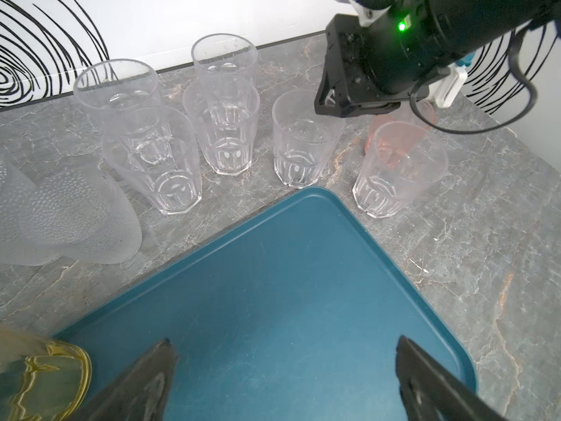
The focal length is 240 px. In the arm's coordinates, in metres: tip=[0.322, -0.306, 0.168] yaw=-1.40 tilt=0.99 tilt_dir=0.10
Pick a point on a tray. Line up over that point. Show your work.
Tray: at (279, 284)
Where the gripper would land: (266, 356)
Offset right in the image: about 0.012 m
Offset up in the image: about 0.065 m
Image right, in the arm's axes = (cos(yaw), sin(yaw)) = (cos(-1.40), sin(-1.40)) = (0.170, -0.985)
Image up, in the arm's axes = (-sin(yaw), cos(yaw)) = (0.985, 0.170)
Move = offset right * image right + offset up * image up = 0.012 * (0.170, -0.985) + 0.065 * (0.985, 0.170) = (0.066, -0.001) m
Goal = tip + move = (0.322, -0.306) + (0.066, -0.001) = (0.388, -0.307) m
Distance to move = sqrt(0.066^2 + (-0.001)^2) = 0.066 m
Already lined up (within 0.02 m)? 0.066 >= 0.02, so no
